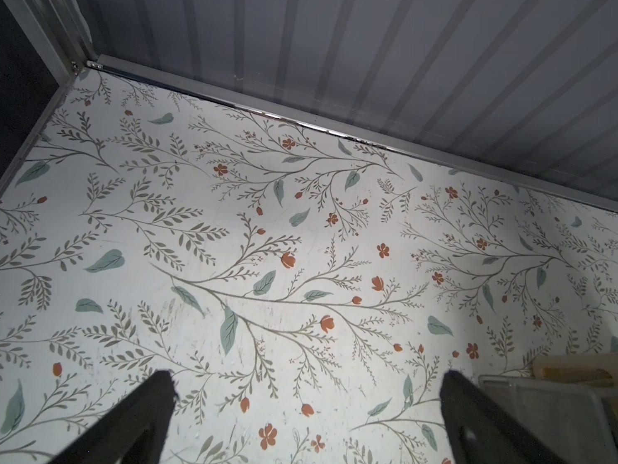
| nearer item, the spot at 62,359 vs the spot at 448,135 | the spot at 62,359 |
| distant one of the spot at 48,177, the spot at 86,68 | the spot at 86,68 |
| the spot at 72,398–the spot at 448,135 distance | 20.4 in |
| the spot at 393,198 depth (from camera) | 14.4 in |
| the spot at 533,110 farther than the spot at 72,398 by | 5.8 in |
